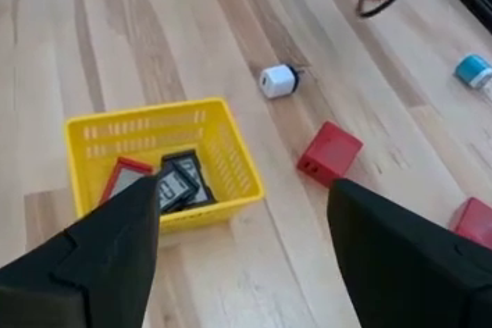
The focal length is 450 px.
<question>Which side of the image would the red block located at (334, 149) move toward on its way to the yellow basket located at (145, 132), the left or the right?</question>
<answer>Left.</answer>
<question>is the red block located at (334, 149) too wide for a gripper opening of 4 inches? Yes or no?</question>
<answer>No.</answer>
